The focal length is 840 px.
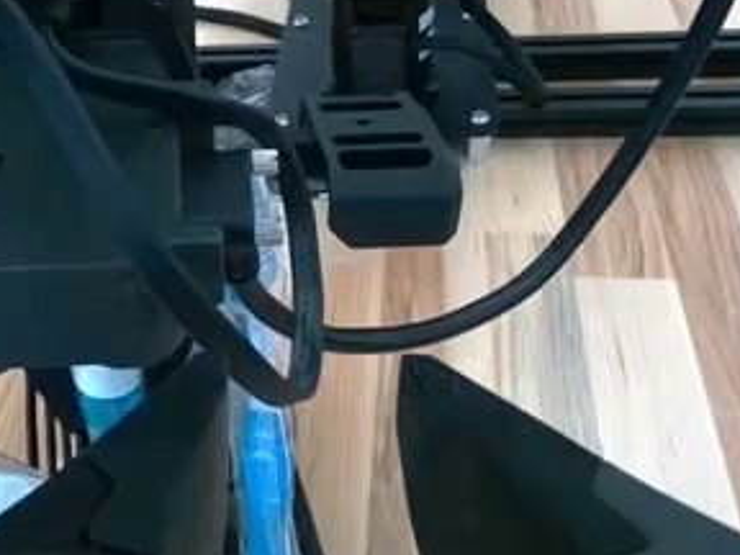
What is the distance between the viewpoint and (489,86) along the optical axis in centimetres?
46.9

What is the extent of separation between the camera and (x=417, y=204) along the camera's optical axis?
195mm

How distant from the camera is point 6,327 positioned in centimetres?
13.0

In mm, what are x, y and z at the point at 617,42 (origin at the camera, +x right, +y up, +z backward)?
(142, 138, -510)

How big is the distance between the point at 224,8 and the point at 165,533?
0.576 meters

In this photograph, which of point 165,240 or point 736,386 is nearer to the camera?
point 165,240

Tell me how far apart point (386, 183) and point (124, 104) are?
0.070m

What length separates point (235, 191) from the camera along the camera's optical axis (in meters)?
0.160

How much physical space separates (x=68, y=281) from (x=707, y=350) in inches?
12.37

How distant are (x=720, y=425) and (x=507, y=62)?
0.733 feet

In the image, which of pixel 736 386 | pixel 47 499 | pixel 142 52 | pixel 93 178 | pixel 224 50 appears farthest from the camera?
pixel 224 50

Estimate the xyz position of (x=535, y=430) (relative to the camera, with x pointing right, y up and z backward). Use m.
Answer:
(0.016, -0.015, -0.085)

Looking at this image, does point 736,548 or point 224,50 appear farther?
point 224,50

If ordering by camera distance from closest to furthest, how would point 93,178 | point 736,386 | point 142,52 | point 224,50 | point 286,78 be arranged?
1. point 93,178
2. point 142,52
3. point 736,386
4. point 286,78
5. point 224,50

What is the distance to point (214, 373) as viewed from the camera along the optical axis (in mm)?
97

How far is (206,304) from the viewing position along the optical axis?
0.131 m

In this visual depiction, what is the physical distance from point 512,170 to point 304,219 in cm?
30.6

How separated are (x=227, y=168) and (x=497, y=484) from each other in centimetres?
10.1

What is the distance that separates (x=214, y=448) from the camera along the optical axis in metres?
0.083

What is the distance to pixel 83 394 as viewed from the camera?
0.747 feet

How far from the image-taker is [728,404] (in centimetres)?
35.9

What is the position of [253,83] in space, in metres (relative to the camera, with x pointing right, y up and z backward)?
(-0.071, 0.117, -0.495)

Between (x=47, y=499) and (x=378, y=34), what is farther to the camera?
(x=378, y=34)
